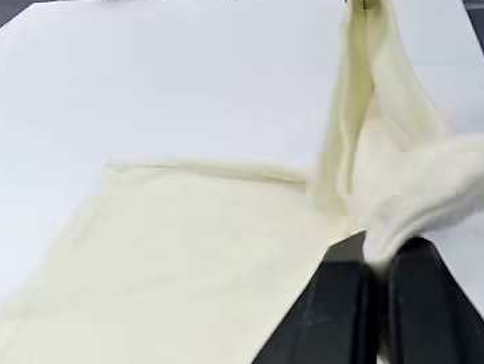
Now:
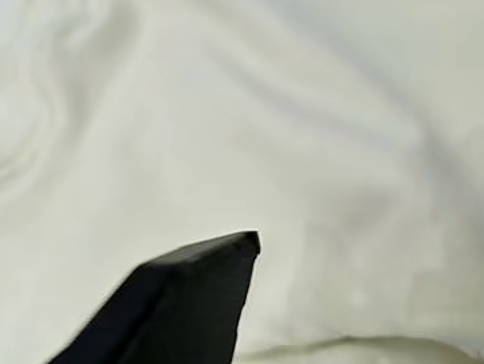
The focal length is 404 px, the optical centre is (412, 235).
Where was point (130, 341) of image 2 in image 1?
on the gripper
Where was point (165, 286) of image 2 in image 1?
on the gripper
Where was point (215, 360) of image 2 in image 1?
on the gripper
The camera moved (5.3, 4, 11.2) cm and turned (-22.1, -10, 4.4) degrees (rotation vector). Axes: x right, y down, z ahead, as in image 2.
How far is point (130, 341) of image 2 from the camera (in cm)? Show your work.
Same point in image 1: it moves with the camera, so can't triangulate
Depth by eye ≈ 5.7 cm
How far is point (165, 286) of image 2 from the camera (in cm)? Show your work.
Same point in image 1: it moves with the camera, so can't triangulate
Depth by eye ≈ 6.5 cm
